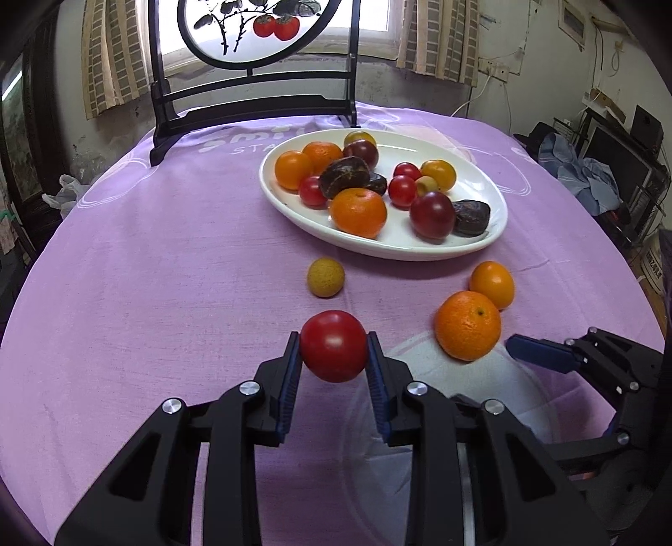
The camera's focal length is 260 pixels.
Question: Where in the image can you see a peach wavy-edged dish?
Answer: I can't see the peach wavy-edged dish here.

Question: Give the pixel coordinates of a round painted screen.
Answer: (252, 105)

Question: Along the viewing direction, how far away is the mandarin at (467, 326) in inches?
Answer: 5.1 inches

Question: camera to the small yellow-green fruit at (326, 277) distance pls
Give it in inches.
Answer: 6.5 inches

